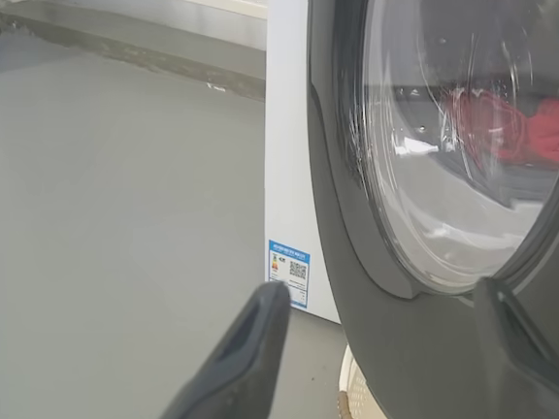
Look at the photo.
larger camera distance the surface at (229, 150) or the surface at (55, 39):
surface at (55, 39)
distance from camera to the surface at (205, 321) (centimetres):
76.5
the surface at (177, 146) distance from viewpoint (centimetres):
123.7
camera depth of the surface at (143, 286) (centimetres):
82.9
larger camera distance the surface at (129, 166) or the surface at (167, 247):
surface at (129, 166)
